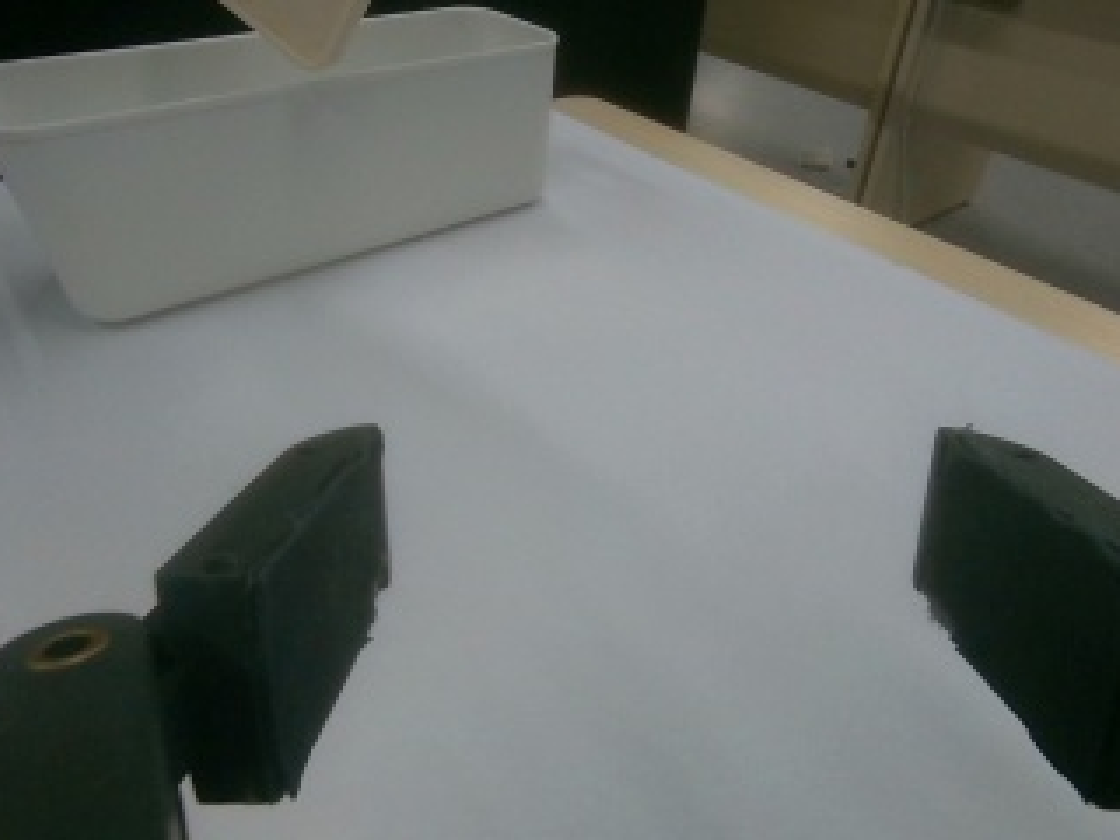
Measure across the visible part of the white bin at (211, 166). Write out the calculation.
Actual size ≈ 25.6 cm
Edges: (15, 197), (546, 131)
Size in the image = √((546 − 15)² + (197 − 131)²) = 535 px
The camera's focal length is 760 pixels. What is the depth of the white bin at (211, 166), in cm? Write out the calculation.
Depth = focal length × actual size / size in the image = 760 × 25.6 / 535 = 36.4 cm
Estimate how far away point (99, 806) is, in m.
0.044
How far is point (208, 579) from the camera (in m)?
0.062
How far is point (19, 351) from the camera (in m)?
0.333
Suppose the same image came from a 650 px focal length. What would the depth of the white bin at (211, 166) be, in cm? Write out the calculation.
Depth = focal length × actual size / size in the image = 650 × 25.6 / 535 = 31.1 cm
